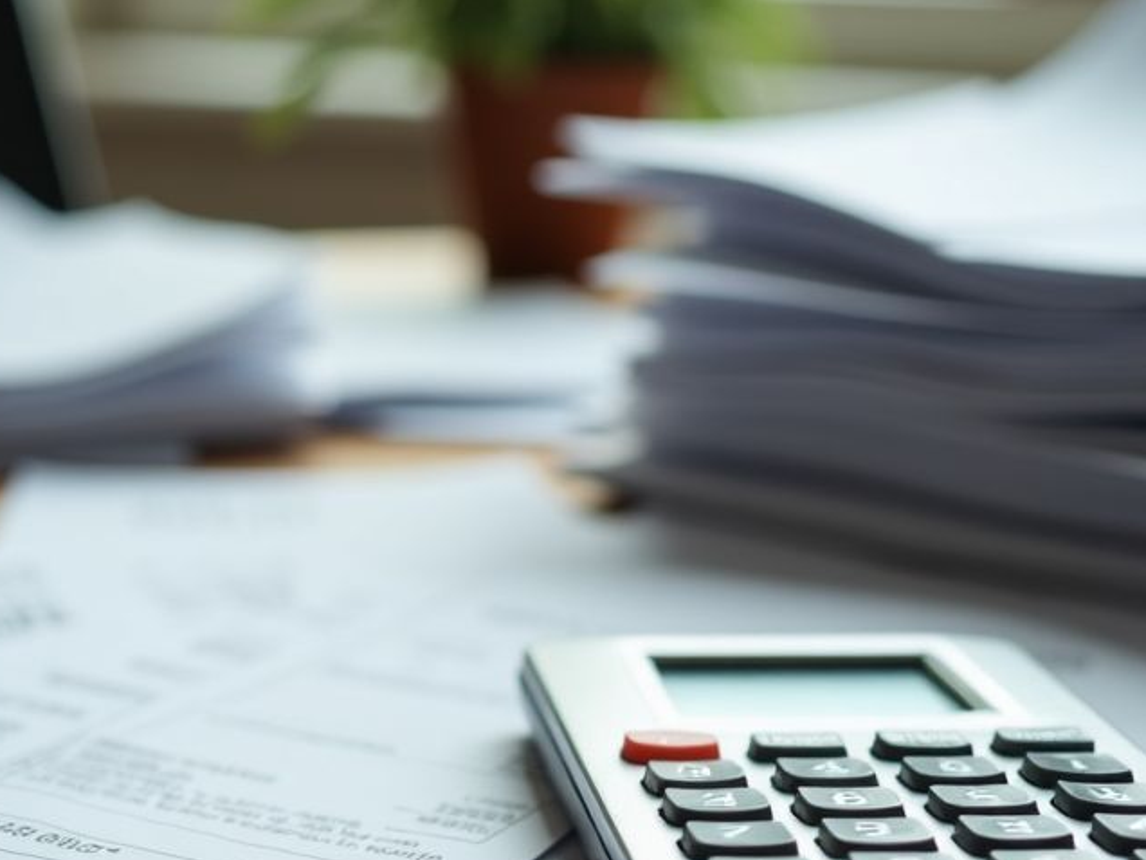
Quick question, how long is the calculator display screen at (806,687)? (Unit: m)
0.043
